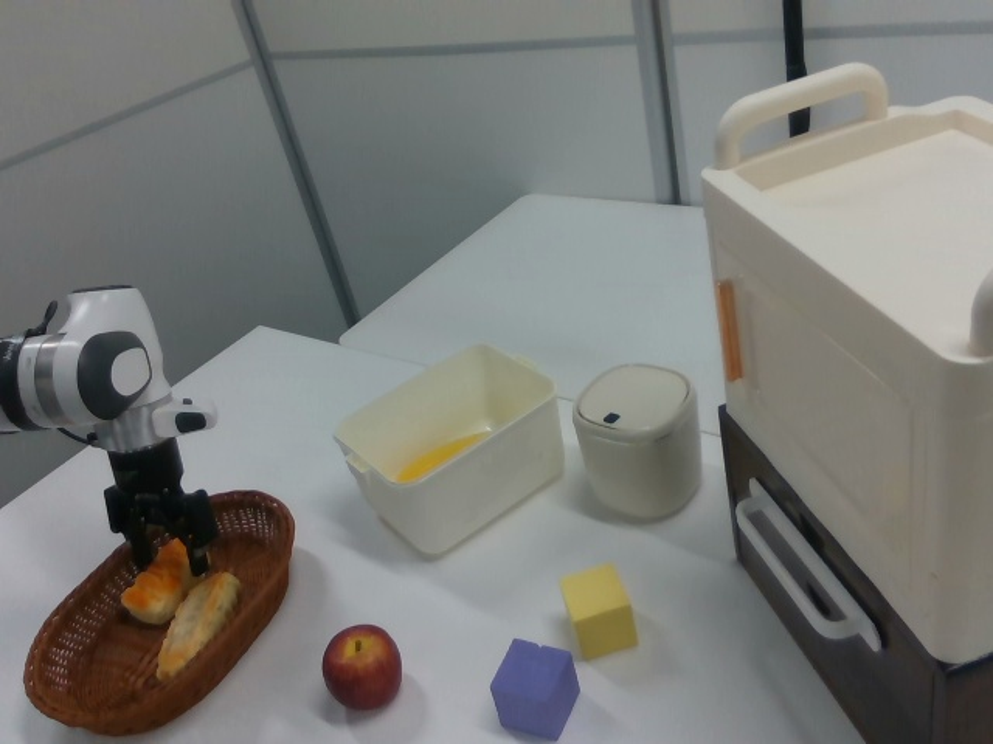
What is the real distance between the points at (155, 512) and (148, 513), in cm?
2.6
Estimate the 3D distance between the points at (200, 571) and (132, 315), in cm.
31.2
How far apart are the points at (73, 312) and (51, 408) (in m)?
0.115
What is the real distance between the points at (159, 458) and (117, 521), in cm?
13.3
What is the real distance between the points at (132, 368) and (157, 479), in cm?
15.7
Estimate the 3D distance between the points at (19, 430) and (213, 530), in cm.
24.1
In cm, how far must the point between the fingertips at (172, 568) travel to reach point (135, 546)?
5.3
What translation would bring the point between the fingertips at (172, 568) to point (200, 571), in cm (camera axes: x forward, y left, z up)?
-3.3, -4.4, 0.3
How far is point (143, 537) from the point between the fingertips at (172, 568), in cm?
5.5
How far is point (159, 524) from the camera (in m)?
1.109
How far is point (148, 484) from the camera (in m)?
1.070
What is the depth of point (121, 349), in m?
0.970
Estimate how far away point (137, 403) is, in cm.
103.9
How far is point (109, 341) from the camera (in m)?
0.967
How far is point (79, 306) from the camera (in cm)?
99.9
